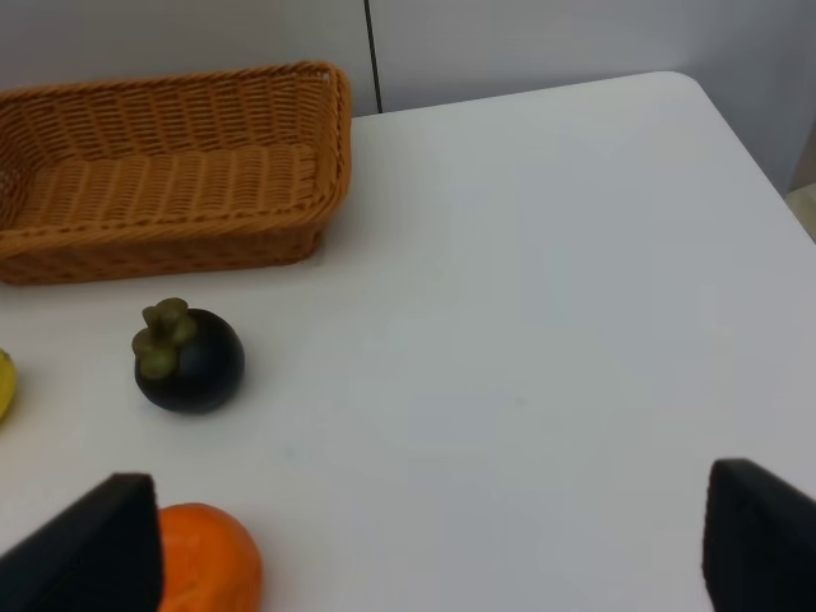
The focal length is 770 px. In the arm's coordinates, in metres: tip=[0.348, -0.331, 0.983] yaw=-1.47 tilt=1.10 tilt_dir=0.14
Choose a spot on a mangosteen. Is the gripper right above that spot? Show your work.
Mangosteen: pixel (189, 360)
Spot straight below the gripper: below the image
Error right in the image: about -0.146 m
Error up in the image: about 0.211 m
Image right, in the arm's axes = (cos(yaw), sin(yaw)) = (cos(-1.47), sin(-1.47)) = (0.101, -0.995)
Image up, in the arm's axes = (-sin(yaw), cos(yaw)) = (0.995, 0.101)
Move = error right * image right + error up * image up = -0.146 * (0.101, -0.995) + 0.211 * (0.995, 0.101) = (0.195, 0.167) m
New position = tip + move = (0.348, -0.331) + (0.195, 0.167) = (0.543, -0.164) m
Distance to move = sqrt(0.195^2 + 0.167^2) = 0.257 m
Lined up (within 0.02 m)? 0.257 >= 0.02, so no
